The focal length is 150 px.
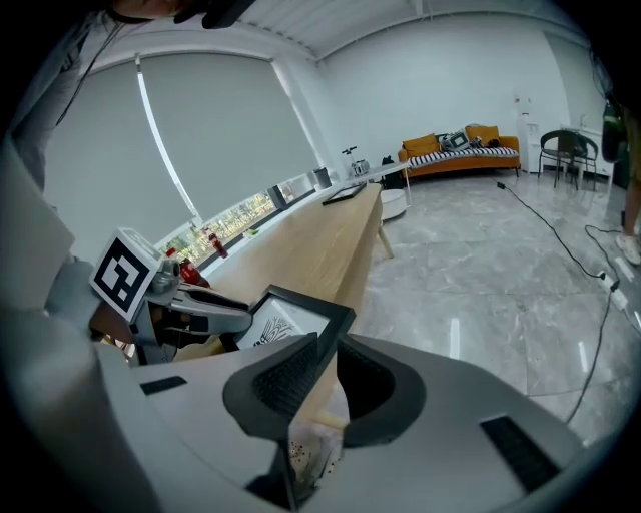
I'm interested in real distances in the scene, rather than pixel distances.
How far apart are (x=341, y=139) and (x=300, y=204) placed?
1.639 meters

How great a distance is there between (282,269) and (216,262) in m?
1.071

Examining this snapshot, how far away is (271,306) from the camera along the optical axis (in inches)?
8.20

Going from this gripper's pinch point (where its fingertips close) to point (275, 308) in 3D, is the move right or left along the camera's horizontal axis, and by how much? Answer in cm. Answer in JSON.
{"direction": "left", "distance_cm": 6.0}

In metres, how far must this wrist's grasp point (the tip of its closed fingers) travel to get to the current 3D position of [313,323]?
0.056

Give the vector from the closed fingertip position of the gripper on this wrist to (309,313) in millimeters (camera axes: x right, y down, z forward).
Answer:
(-9, 13, 65)

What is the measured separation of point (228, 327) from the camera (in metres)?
0.151

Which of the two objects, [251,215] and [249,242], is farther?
[251,215]

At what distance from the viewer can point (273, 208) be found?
166.4cm

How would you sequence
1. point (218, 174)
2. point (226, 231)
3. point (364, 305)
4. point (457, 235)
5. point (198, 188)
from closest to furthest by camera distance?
point (364, 305)
point (457, 235)
point (198, 188)
point (218, 174)
point (226, 231)

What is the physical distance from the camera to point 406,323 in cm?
54.6

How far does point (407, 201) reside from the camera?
1557mm

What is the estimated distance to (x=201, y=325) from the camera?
0.422 feet

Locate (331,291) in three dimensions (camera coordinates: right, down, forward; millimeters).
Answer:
(10, 45, 198)

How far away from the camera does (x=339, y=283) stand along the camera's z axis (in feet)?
0.676

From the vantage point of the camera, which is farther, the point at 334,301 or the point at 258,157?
the point at 258,157

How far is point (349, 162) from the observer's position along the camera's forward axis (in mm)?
2380

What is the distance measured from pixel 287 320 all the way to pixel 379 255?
905 mm

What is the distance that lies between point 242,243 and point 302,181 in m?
1.568

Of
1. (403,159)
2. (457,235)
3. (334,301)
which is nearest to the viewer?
(334,301)

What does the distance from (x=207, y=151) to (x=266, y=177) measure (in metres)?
0.624

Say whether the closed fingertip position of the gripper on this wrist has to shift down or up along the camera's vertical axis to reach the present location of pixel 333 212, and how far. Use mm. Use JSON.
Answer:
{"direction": "up", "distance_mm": 209}

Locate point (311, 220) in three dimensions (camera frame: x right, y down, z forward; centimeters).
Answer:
(-4.1, -13.2, 53.9)

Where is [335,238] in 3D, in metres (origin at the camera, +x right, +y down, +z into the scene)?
(0.026, -0.040, 0.330)

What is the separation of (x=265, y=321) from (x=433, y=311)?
651 millimetres

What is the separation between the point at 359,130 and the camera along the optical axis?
234.2cm

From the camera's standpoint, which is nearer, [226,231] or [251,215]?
[226,231]
